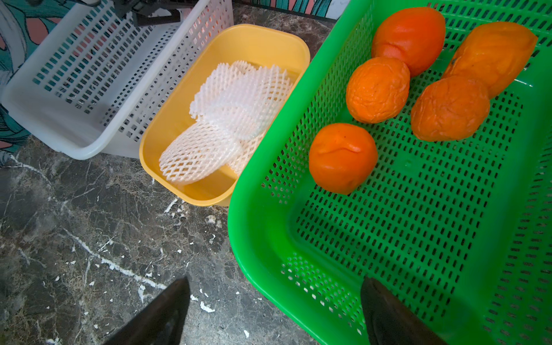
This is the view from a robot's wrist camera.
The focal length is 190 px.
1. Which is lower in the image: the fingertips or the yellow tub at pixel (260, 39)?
The fingertips are lower in the image.
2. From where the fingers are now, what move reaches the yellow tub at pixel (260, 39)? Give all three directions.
The fingertips need to go 2.3 cm left, 13.1 cm up and 27.7 cm forward.
